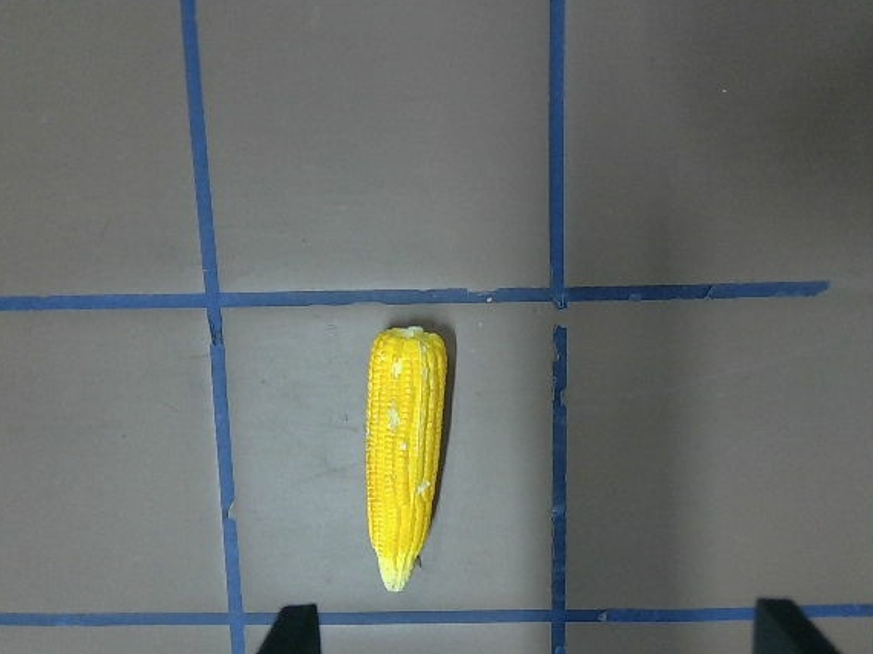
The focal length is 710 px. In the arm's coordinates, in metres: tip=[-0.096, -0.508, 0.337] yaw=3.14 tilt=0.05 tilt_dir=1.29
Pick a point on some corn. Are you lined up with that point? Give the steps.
Corn: pixel (408, 360)
Going straight down, the gripper lands at: (500, 369)
Gap right in the picture ≈ -0.061 m
Gap up in the picture ≈ 0.012 m
Picture right, in the arm's axes = (cos(yaw), sin(yaw)) = (cos(3.14), sin(3.14)) = (-1.000, 0.002)
Picture up, in the arm's axes = (-sin(yaw), cos(yaw)) = (-0.002, -1.000)
Move = gap right × picture right + gap up × picture up = -0.061 × (-1.000, 0.002) + 0.012 × (-0.002, -1.000) = (0.061, -0.012) m
New position = tip + move = (-0.096, -0.508) + (0.061, -0.012) = (-0.035, -0.520) m
Length of the move = √(0.061² + (-0.012)²) = 0.062 m
Lined up (within 0.02 m)? 0.062 ≥ 0.02, so no
